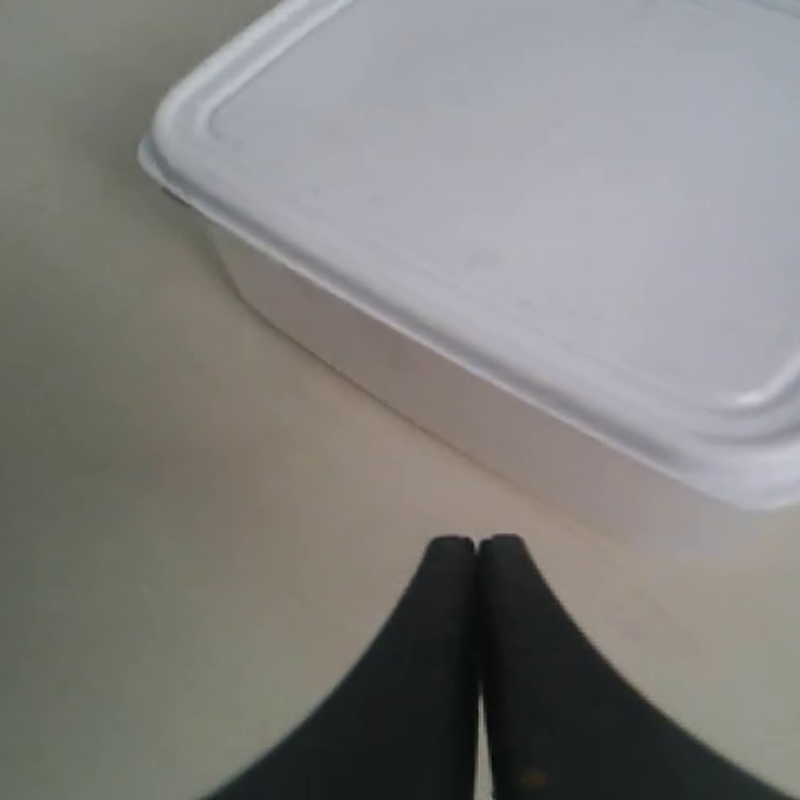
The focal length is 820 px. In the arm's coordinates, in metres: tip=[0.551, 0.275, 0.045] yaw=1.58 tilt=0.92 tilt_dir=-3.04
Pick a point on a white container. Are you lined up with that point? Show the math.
White container: at (624, 242)
Where the gripper would land if lowered straight down: (508, 704)
Offset right in the picture ≈ 0.031 m
Offset up in the picture ≈ 0.085 m
Picture right, in the arm's axes = (cos(yaw), sin(yaw)) = (cos(1.58), sin(1.58)) = (-0.009, 1.000)
Picture up, in the arm's axes = (-sin(yaw), cos(yaw)) = (-1.000, -0.009)
Move = offset right · picture right + offset up · picture up = 0.031 · (-0.009, 1.000) + 0.085 · (-1.000, -0.009) = (-0.085, 0.030) m
Target = tip + move = (0.551, 0.275) + (-0.085, 0.030) = (0.466, 0.305) m
Length of the move = √((-0.085)² + 0.030²) = 0.090 m
Lined up (within 0.02 m)? 0.090 ≥ 0.02, so no
